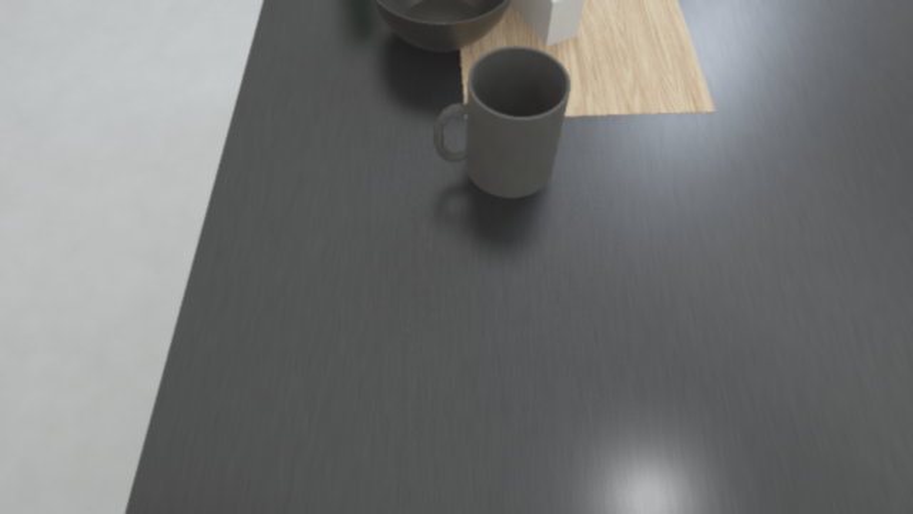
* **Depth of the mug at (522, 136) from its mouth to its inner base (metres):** 0.110 metres
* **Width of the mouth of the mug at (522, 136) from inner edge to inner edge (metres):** 0.086 metres
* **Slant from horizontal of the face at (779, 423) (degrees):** 0 deg
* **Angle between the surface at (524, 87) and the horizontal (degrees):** 90 deg
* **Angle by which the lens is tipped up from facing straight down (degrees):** 32 deg
